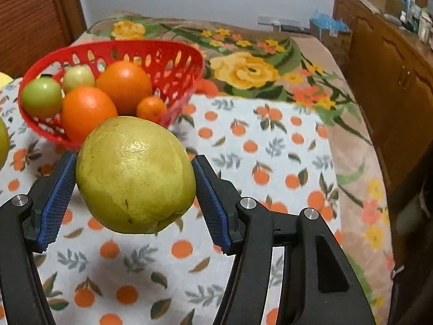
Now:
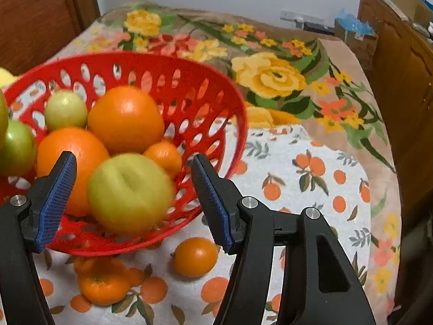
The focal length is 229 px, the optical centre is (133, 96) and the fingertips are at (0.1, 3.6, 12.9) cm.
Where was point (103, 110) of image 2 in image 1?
[108, 76]
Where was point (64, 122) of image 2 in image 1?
[80, 84]
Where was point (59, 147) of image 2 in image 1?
[79, 99]
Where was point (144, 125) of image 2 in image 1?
[139, 84]
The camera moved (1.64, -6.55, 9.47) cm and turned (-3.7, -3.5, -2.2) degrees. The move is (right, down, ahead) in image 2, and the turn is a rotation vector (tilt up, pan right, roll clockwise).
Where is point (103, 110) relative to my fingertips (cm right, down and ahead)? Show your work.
In image 1: (108, 76)
Lens distortion: small
With the camera's turn undone = (108, 76) rotated by (3.7, 3.5, 2.2) degrees = (123, 60)
Parallax in y = 60 - 110 = -50 px
Pixels from centre = 60 - 96 = -36 px
Depth = (focal length * move down - pixels from centre * move ahead) / parallax = (229 * (-6.55) - (-36) * 9.47) / (-50) = (-1499.95 - (-340.92)) / (-50) = -1159.03 / (-50) = 23.2 cm
Right of the camera = (x - centre x) * depth / focal length = (103 - 133) * 23.2 / 229 = -3.0 cm
Down from the camera = (y - centre y) * depth / focal length = (110 - 96) * 23.2 / 229 = 1.4 cm
From the fingertips = (right, down, depth) - fingertips = (-3.0, 1.4, 23.2) - (0.1, 3.6, 12.9) = (-3.1, -2.2, 10.3) cm
Between the fingers? no
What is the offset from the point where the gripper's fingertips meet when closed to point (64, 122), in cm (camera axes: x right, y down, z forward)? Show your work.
In image 1: (80, 84)
Lens distortion: small
With the camera's turn undone = (80, 84) rotated by (3.7, 3.5, 2.2) degrees = (95, 68)
Parallax in y = 68 - 122 = -54 px
Pixels from centre = 68 - 96 = -28 px
Depth = (focal length * move down - pixels from centre * move ahead) / parallax = (229 * (-6.55) - (-28) * 9.47) / (-54) = (-1499.95 - (-265.16)) / (-54) = -1234.79 / (-54) = 22.9 cm
Right of the camera ~ -7.2 cm
Down from the camera ~ 2.7 cm
From the fingertips = (right, down, depth) - fingertips = (-7.2, 2.7, 22.9) - (0.1, 3.6, 12.9) = (-7.3, -0.9, 10.0) cm
Between the fingers? no
